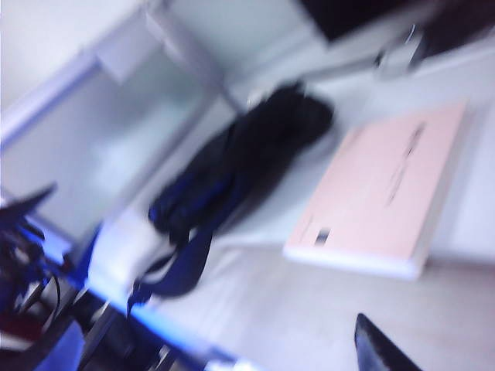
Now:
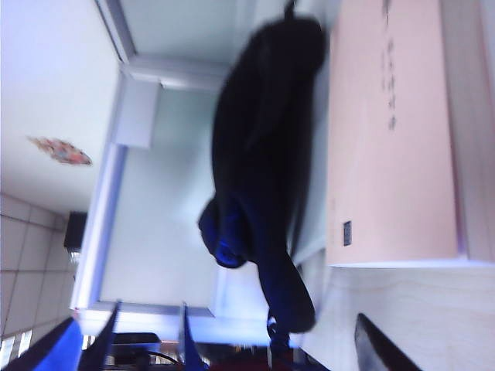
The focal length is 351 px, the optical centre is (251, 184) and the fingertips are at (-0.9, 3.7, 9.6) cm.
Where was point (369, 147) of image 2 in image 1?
[363, 204]
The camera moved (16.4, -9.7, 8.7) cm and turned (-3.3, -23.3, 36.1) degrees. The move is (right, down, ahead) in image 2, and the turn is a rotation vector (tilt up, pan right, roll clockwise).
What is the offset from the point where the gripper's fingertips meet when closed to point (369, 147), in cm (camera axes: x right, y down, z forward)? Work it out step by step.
Match in image 1: (363, 204)
Lens distortion: small
Without the rotation = (363, 204) rotated by (3.3, 23.3, -36.1) degrees = (525, 48)
Shift in x = 525 - 369 = 156 px
Pixels from centre = 525 - 251 = 274 px
Depth = (focal length * move right - pixels from centre * move ahead) / shift = (351 * 16.4 - 274 * 8.7) / 156 = (5756.4 - 2383.8) / 156 = 3372.6 / 156 = 21.6 cm
Right of the camera = (x - centre x) * depth / focal length = (369 - 251) * 21.6 / 351 = 7.3 cm
Down from the camera = (y - centre y) * depth / focal length = (147 - 184) * 21.6 / 351 = -2.3 cm
From the fingertips = (right, down, depth) - fingertips = (7.3, -2.3, 21.6) - (-0.9, 3.7, 9.6) = (8.2, -6.0, 12.0) cm
If I closed now, would that point be between the fingertips? no
